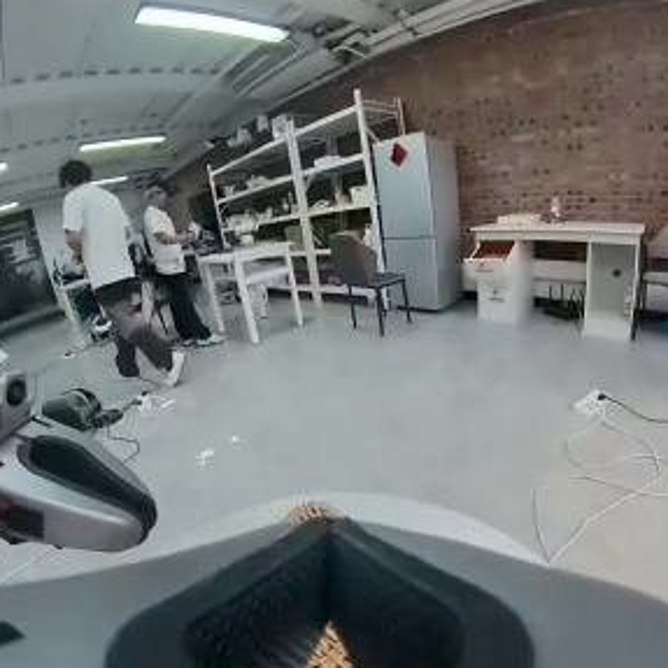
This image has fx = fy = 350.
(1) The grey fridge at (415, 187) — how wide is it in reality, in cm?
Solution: It's about 70.5 centimeters across.
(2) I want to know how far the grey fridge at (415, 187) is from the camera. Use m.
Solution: About 2.661 meters.
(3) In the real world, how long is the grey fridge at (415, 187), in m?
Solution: Roughly 1.467 meters.
